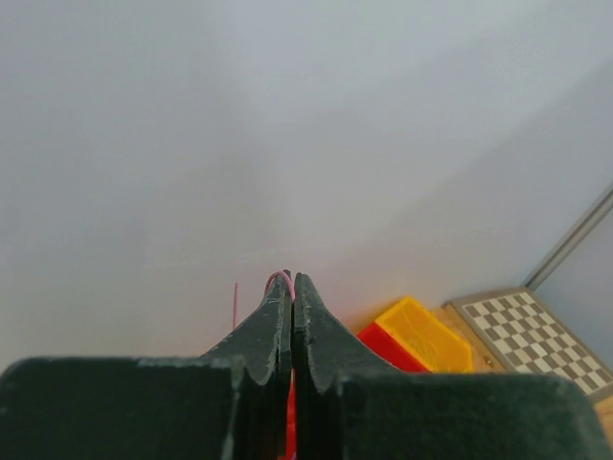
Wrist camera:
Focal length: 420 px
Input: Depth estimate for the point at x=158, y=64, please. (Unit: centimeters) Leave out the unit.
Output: 30.8
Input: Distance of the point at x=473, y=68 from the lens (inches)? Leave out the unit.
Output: 18.8
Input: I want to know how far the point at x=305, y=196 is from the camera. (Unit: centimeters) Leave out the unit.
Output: 48.0
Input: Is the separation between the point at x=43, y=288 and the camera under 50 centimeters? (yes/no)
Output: yes
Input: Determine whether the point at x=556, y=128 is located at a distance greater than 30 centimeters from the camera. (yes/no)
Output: yes
